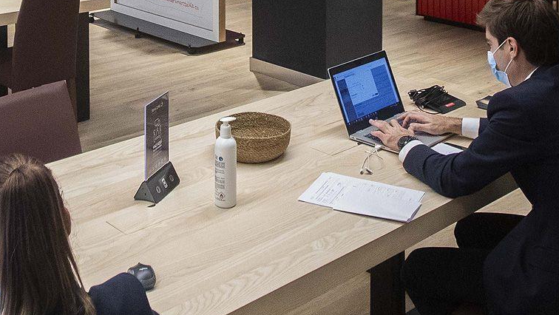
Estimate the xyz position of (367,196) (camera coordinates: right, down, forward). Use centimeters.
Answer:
(25, 11, 265)

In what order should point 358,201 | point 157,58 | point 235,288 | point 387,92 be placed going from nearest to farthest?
1. point 235,288
2. point 358,201
3. point 387,92
4. point 157,58

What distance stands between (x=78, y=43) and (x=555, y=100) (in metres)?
3.63

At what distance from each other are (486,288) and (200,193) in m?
0.86

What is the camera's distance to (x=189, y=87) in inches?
249

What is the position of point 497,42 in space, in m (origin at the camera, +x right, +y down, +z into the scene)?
(0.65, -0.35, 2.76)

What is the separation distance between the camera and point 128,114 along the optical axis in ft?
19.0

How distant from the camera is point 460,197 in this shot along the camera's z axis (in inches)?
106

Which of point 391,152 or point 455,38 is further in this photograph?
point 455,38

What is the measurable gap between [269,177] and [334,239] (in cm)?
46

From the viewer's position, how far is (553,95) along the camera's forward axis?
243 centimetres

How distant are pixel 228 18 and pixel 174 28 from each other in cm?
95

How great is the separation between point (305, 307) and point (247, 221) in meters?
1.18

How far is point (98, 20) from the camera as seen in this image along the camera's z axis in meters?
8.20

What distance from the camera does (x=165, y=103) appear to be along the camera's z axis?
266 cm

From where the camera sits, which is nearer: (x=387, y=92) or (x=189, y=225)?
(x=189, y=225)

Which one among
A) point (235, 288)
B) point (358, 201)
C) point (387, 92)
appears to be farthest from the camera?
point (387, 92)

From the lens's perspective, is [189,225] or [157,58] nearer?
[189,225]

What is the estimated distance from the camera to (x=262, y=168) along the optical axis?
2.87m

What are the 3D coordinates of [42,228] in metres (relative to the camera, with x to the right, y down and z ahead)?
(-0.40, 0.12, 1.52)

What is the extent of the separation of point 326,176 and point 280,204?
239 mm

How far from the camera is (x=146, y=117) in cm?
250

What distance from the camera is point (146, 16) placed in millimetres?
7794
